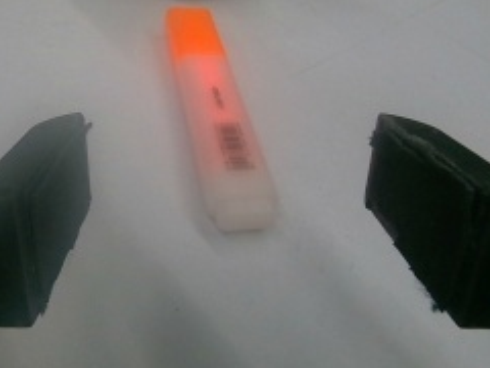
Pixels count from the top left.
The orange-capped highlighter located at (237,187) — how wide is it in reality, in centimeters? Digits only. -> 2
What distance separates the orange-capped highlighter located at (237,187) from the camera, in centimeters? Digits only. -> 15
